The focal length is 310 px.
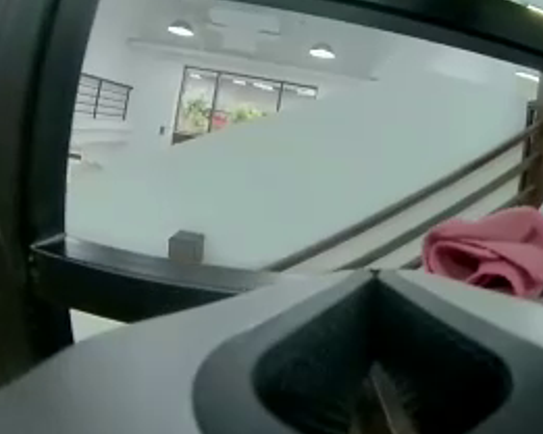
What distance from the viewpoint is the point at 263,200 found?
4.975ft

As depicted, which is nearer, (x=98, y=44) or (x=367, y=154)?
(x=367, y=154)

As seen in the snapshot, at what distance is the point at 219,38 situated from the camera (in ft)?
17.984

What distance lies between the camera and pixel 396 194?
144.1 centimetres

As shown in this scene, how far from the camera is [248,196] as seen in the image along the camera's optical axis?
151.8 cm

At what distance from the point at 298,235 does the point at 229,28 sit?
5.032 m

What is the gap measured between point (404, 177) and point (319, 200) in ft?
1.410

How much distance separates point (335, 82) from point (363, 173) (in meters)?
5.736

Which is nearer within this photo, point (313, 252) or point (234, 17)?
point (313, 252)

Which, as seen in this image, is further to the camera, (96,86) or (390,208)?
(96,86)

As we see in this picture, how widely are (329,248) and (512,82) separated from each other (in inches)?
91.49

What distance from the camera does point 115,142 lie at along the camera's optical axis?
6654mm

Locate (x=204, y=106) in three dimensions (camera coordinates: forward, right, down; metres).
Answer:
(6.821, -1.544, -2.337)

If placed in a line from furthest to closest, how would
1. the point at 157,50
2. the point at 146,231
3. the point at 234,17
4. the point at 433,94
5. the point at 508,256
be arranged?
the point at 157,50
the point at 234,17
the point at 146,231
the point at 433,94
the point at 508,256

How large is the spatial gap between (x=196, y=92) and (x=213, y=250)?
19.847 feet

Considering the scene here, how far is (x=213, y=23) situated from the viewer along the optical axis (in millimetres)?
5144

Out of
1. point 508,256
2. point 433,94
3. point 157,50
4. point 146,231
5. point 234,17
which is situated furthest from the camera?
point 157,50

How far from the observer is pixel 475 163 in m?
1.346

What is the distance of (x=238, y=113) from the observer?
674.2 cm

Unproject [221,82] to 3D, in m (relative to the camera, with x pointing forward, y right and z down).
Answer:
(6.606, -1.204, -2.860)

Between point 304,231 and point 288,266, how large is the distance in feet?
0.602

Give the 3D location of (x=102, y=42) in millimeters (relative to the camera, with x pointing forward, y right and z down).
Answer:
(5354, -3393, -3008)

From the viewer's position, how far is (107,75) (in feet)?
19.191
